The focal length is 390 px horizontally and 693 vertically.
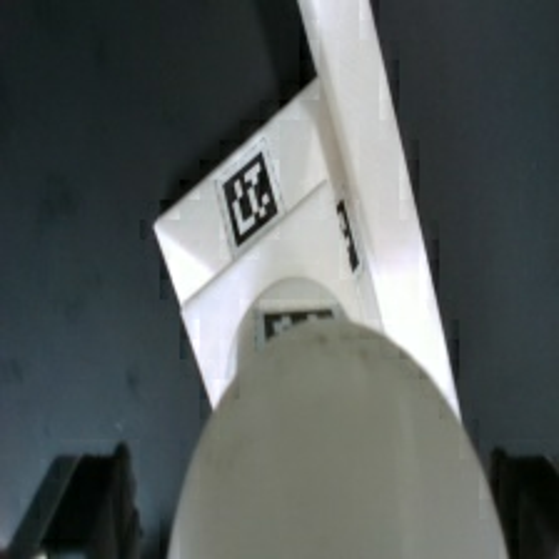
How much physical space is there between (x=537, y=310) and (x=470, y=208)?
0.174 ft

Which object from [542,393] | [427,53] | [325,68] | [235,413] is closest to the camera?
[235,413]

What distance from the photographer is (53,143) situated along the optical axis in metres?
0.180

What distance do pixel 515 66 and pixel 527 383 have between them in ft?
0.320

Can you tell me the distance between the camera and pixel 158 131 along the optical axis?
18.3cm

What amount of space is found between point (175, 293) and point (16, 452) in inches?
3.68

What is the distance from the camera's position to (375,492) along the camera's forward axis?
0.060 m

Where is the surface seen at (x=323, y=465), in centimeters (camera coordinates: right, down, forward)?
(0.6, 1.7, 6.1)

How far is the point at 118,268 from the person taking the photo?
190 mm

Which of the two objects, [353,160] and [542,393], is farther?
[542,393]

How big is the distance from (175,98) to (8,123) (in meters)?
0.074

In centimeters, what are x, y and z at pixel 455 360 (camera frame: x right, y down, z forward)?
(9.3, 2.6, 21.4)

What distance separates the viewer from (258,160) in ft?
0.574

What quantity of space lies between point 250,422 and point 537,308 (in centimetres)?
20.6

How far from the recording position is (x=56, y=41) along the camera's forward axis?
0.570ft

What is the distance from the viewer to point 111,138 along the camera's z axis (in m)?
0.182

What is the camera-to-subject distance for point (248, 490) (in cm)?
6.2

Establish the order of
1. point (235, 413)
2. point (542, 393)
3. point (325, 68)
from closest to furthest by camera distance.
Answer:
1. point (235, 413)
2. point (325, 68)
3. point (542, 393)

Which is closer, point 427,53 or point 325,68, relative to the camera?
point 325,68

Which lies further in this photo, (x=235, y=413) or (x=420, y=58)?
(x=420, y=58)

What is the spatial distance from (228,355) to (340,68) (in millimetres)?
77

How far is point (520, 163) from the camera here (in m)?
0.201

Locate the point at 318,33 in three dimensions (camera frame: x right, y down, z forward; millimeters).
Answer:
(14, -54, 157)
